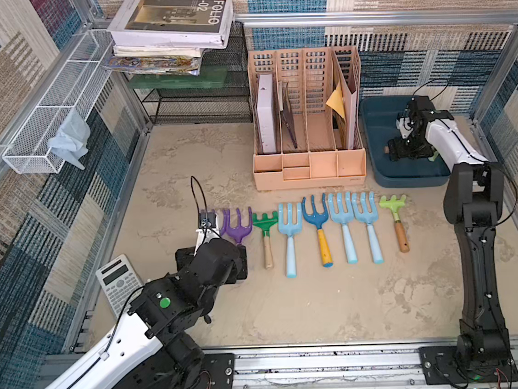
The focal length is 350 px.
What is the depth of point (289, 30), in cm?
101.4
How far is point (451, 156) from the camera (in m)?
0.731
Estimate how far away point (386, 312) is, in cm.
83.1
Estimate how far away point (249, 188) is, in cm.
105.5
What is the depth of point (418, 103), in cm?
93.5
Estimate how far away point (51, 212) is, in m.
0.802
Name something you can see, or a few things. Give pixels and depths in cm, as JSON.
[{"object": "pink plastic desk organizer", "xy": [299, 108], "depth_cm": 122.3}, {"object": "white grey book", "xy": [266, 103], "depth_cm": 98.4}, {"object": "white folio book", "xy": [175, 22], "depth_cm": 84.6}, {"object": "green folder on shelf", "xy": [207, 77], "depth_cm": 103.2}, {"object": "black mesh shelf rack", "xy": [220, 87], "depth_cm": 96.8}, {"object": "crumpled plastic bag", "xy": [69, 143], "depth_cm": 67.2}]
